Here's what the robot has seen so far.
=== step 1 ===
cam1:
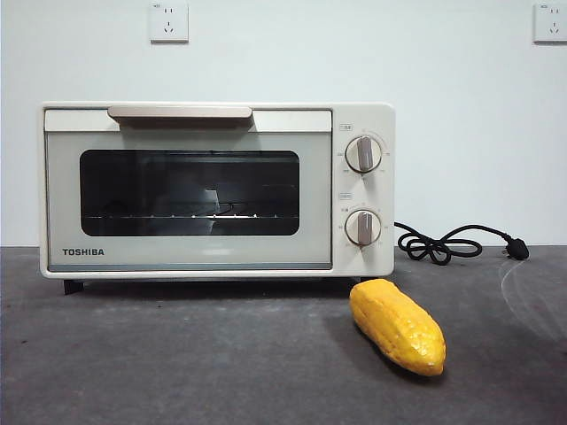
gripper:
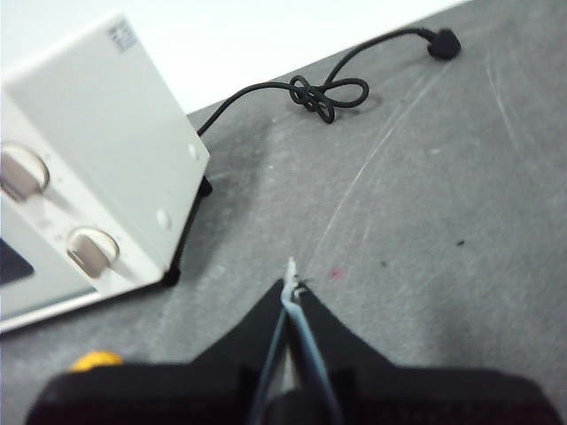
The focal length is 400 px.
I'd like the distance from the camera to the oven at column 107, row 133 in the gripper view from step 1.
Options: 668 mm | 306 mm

306 mm

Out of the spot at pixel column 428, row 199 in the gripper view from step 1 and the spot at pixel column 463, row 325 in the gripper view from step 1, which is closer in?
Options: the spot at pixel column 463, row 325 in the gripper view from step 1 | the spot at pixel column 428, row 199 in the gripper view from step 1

the spot at pixel column 463, row 325 in the gripper view from step 1

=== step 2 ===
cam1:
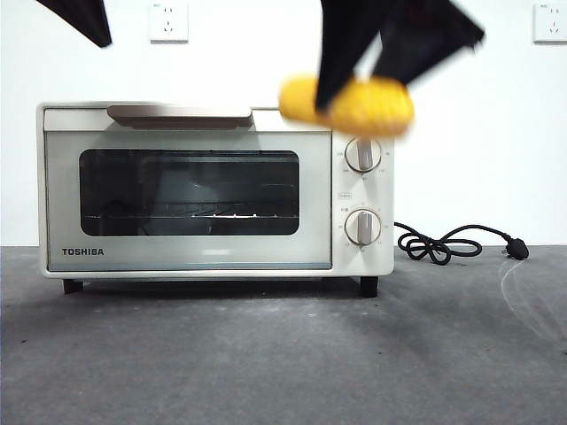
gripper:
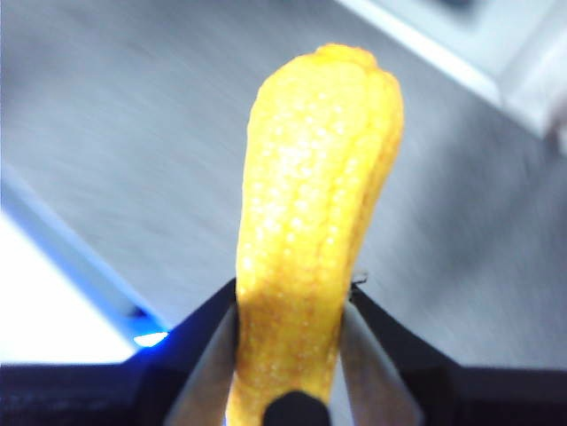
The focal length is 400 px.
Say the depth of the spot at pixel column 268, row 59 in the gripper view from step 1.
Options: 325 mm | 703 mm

703 mm

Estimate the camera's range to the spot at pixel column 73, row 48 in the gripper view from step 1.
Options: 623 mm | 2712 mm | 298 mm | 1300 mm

298 mm

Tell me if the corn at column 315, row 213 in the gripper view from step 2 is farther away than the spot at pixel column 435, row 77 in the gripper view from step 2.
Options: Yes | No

No

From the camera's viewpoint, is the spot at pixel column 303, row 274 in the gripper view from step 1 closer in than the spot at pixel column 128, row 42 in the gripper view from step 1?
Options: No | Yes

Yes

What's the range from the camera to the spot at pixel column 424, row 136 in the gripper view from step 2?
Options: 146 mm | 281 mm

281 mm

